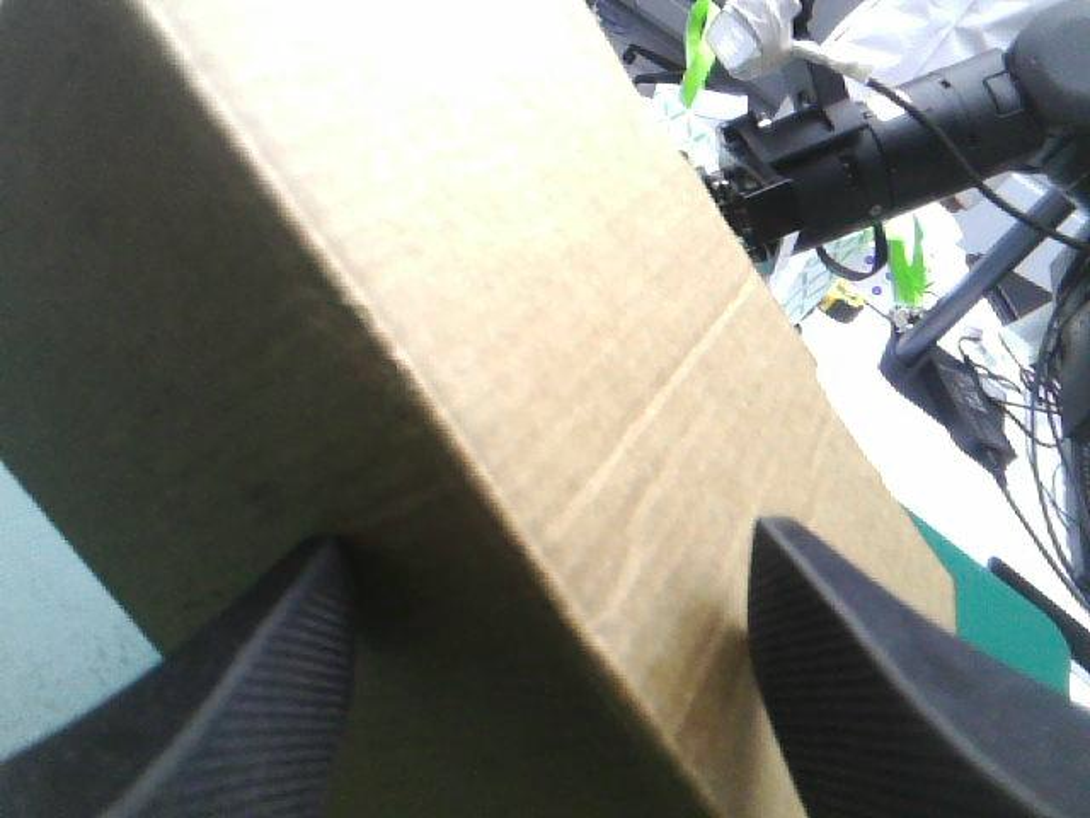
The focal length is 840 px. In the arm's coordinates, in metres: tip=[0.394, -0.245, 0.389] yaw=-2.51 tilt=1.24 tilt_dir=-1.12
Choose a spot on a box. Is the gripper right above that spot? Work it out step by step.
Box: pixel (377, 273)
Where the gripper would land: (549, 588)
Gap right in the picture: about -0.038 m
Gap up in the picture: about 0.017 m
Picture right, in the arm's axes = (cos(yaw), sin(yaw)) = (cos(-2.51), sin(-2.51)) = (-0.807, -0.590)
Picture up, in the arm's axes = (-sin(yaw), cos(yaw)) = (0.590, -0.807)
Move = gap right * picture right + gap up * picture up = -0.038 * (-0.807, -0.590) + 0.017 * (0.590, -0.807) = (0.041, 0.009) m
New position = tip + move = (0.394, -0.245) + (0.041, 0.009) = (0.435, -0.236) m
Length of the move = sqrt(0.041^2 + 0.009^2) = 0.042 m
Lined up (within 0.02 m)? 0.042 >= 0.02, so no
